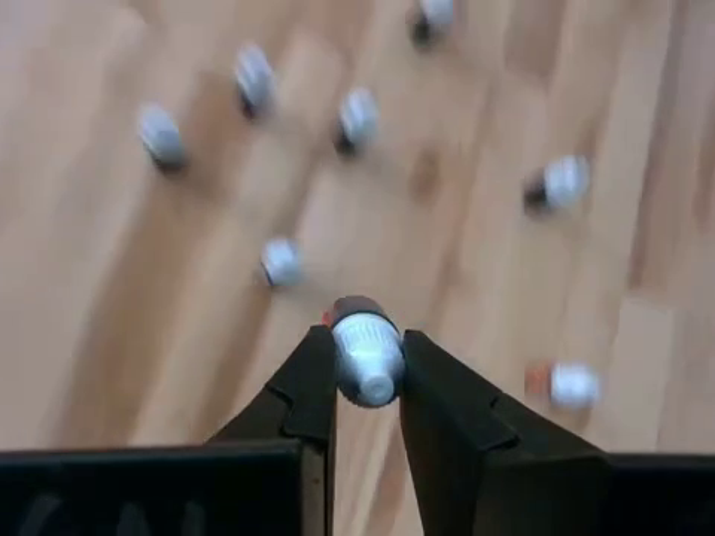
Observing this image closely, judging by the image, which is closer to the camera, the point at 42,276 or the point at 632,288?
the point at 42,276

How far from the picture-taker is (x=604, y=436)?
0.313 meters

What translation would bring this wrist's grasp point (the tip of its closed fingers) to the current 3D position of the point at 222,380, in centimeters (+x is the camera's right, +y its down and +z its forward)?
(-7.9, 4.1, 14.9)

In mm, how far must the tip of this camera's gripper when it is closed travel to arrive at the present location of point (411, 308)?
186

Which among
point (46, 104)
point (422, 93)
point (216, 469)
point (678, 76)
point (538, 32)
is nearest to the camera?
point (216, 469)

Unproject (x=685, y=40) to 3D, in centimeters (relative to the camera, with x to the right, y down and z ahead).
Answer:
(26.2, -18.1, 39.4)

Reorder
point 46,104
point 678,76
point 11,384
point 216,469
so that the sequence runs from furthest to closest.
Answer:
point 678,76
point 46,104
point 11,384
point 216,469

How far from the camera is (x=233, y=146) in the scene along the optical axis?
0.930 feet

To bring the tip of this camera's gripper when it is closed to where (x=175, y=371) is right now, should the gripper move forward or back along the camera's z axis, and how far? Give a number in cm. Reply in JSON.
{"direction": "forward", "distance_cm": 14.3}

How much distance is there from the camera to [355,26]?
320 mm

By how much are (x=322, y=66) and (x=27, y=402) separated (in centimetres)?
25.5

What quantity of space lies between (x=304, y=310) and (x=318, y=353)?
188 millimetres

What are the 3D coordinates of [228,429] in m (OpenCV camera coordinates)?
(-0.017, 0.021, 0.061)

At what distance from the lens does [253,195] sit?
0.281 m

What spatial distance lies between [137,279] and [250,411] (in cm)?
21.7

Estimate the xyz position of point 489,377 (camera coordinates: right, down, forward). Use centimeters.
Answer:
(8.1, 6.7, 29.9)

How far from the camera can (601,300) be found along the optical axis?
0.330 meters

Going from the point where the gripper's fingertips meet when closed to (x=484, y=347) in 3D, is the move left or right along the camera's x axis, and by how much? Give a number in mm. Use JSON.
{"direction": "right", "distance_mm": 73}

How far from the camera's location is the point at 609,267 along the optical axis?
33.7 centimetres

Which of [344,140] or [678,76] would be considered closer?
[344,140]

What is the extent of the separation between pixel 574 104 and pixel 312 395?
35.3 cm

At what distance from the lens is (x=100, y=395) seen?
24.1cm

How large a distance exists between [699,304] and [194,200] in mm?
352

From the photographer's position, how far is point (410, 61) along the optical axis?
32.6 centimetres

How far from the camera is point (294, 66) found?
0.995 ft

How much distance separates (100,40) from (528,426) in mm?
312

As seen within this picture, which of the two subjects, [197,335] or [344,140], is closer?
[197,335]
